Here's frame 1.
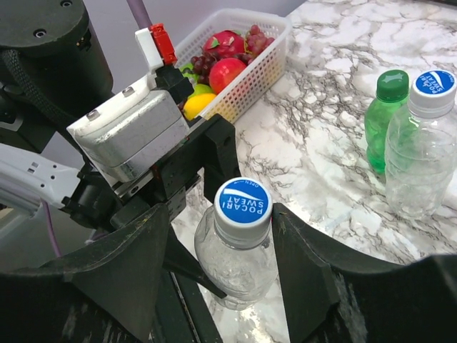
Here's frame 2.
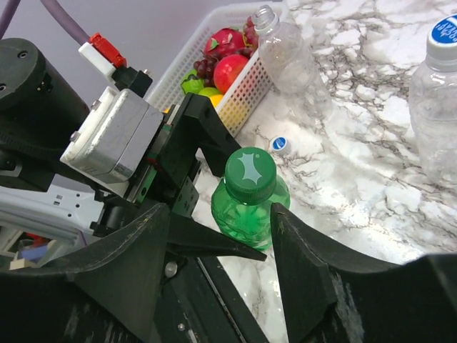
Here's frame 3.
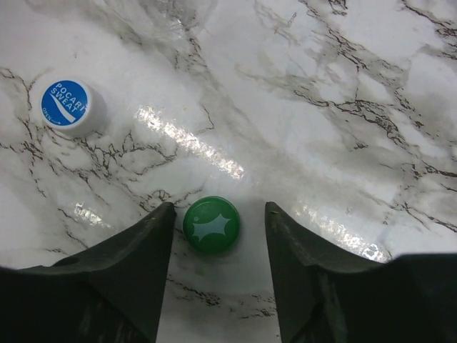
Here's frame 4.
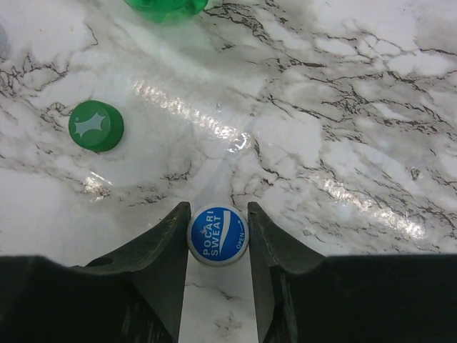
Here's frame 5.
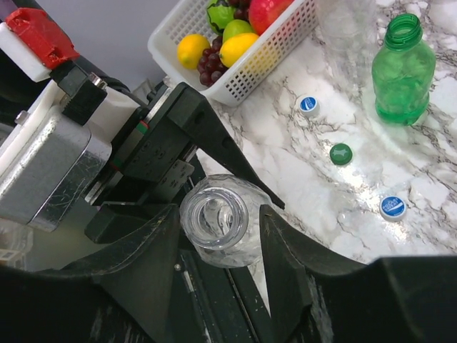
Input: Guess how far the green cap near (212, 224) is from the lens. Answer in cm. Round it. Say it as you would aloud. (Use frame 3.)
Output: Fourteen centimetres.
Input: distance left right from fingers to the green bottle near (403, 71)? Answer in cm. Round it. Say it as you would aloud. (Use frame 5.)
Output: Right by nineteen centimetres.
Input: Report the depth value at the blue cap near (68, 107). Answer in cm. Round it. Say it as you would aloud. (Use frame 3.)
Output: Fourteen centimetres.
